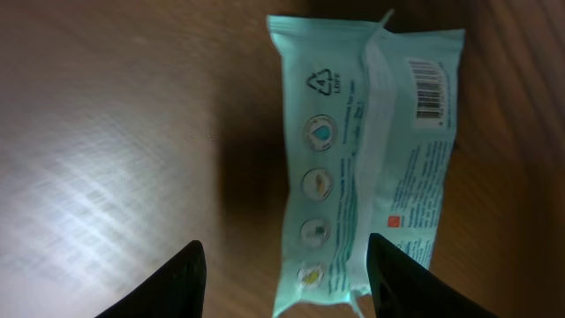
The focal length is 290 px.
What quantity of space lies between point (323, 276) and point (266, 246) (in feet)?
0.104

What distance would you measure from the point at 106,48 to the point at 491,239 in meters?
0.218

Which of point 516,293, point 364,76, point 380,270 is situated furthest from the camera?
point 516,293

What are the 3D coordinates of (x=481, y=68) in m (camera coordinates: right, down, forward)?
(0.101, -0.045, 0.143)

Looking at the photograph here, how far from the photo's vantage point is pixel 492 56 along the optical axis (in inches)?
5.61

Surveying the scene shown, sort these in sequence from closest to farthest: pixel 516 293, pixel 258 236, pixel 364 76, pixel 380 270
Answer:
pixel 380 270, pixel 364 76, pixel 258 236, pixel 516 293

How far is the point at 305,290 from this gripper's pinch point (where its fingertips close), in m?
0.032

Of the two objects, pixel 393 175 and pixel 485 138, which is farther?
pixel 485 138

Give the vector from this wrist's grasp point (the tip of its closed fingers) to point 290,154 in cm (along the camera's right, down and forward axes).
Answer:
(0.4, -3.6, 1.0)

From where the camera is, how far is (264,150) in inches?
4.98

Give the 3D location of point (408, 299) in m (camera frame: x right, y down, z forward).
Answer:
(0.030, 0.033, 0.066)

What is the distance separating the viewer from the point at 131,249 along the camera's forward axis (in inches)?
4.80

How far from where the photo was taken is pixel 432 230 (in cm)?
13.1

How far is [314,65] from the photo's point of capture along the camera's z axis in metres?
0.100

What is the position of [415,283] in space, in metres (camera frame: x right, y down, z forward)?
(0.030, 0.028, 0.064)

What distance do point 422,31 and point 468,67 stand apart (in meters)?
0.032

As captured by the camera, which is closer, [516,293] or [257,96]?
[257,96]

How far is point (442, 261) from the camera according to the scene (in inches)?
6.39

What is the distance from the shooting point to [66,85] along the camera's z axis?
0.344 ft

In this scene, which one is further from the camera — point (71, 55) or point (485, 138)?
point (485, 138)

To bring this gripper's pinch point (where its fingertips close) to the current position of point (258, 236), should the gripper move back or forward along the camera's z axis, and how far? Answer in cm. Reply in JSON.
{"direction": "forward", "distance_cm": 3.9}

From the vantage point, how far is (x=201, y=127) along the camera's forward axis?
119 millimetres

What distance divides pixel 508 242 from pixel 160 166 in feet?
0.659

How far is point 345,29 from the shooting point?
107 mm

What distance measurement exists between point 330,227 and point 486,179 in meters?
0.107

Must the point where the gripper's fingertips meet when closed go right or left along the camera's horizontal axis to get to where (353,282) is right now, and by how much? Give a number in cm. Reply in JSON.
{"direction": "right", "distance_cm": 3.2}

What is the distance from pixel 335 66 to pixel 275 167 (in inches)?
2.00
